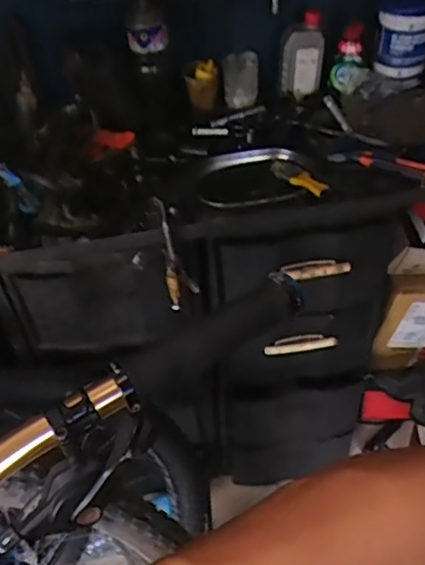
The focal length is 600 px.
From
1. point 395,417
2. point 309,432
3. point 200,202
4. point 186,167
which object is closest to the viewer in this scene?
point 200,202

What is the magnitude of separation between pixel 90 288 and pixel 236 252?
25.9cm

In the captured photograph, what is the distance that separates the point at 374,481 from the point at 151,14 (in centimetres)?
95.0

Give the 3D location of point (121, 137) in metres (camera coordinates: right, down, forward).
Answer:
(-0.169, -0.266, 1.095)

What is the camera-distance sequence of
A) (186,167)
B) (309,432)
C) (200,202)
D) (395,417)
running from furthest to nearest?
1. (395,417)
2. (309,432)
3. (186,167)
4. (200,202)

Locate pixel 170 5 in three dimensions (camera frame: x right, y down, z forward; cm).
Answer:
(-7.5, -48.9, 105.8)

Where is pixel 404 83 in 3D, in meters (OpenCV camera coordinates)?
(0.382, -0.397, 1.222)

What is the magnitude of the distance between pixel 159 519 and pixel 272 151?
64.2 centimetres

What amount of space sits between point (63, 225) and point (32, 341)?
0.886 ft

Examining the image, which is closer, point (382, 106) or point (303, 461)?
point (382, 106)

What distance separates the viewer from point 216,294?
107.7 centimetres

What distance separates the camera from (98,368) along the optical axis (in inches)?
43.38

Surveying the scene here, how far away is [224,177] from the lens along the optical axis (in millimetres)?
1074

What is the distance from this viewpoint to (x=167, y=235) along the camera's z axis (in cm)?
93.5

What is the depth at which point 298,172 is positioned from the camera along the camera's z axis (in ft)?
3.362

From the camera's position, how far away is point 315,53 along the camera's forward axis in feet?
3.850

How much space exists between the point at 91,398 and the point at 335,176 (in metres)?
0.781

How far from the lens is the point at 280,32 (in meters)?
1.204

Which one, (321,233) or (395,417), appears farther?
(395,417)

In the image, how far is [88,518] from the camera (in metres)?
0.346

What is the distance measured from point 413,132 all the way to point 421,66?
0.221 metres

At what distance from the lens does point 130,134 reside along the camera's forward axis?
1101mm

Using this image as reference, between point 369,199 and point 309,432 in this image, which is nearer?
point 369,199
